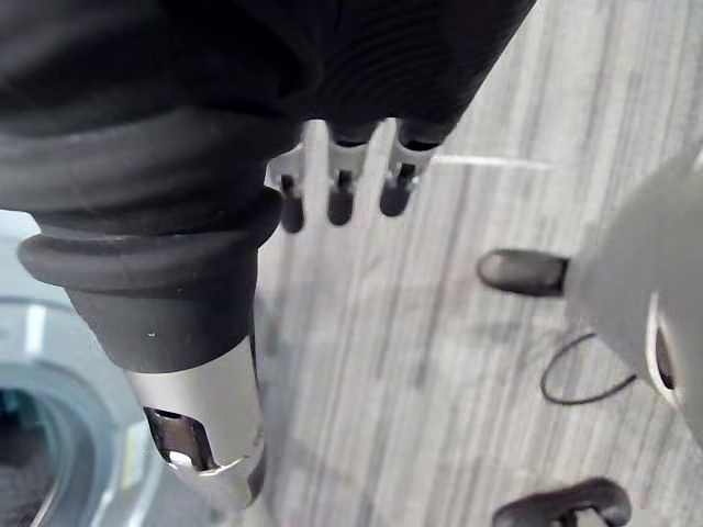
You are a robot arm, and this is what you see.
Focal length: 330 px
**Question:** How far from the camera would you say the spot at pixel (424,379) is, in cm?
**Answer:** Measured from the camera, the spot at pixel (424,379) is 60.5cm away.

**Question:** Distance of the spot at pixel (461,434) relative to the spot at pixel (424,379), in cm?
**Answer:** Between the spot at pixel (424,379) and the spot at pixel (461,434), the distance is 11.0cm.

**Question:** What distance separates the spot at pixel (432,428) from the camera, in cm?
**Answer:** The estimated depth of the spot at pixel (432,428) from the camera is 59.9cm.

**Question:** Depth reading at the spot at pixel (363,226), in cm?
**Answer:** The camera sees the spot at pixel (363,226) at a depth of 64.9cm.

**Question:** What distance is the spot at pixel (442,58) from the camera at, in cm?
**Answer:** In camera coordinates, the spot at pixel (442,58) has a depth of 6.7cm.

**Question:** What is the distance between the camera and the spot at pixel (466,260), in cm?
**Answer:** Judging by eye, the spot at pixel (466,260) is 58.3cm from the camera.

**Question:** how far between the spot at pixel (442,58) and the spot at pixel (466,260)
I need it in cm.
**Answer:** The Euclidean distance from the spot at pixel (442,58) to the spot at pixel (466,260) measures 55.3cm.

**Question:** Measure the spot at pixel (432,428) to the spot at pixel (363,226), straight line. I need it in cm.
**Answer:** The distance from the spot at pixel (432,428) to the spot at pixel (363,226) is 39.6cm.

